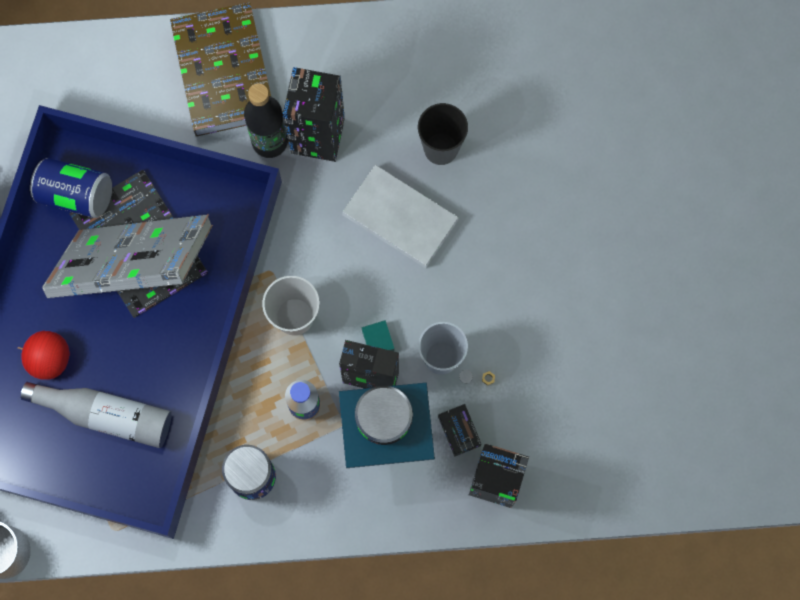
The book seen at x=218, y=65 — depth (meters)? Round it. 2.7
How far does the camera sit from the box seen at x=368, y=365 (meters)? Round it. 2.4
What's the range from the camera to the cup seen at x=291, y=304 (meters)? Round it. 2.6
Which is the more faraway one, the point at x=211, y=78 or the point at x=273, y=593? point at x=273, y=593
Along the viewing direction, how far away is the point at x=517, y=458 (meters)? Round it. 2.5
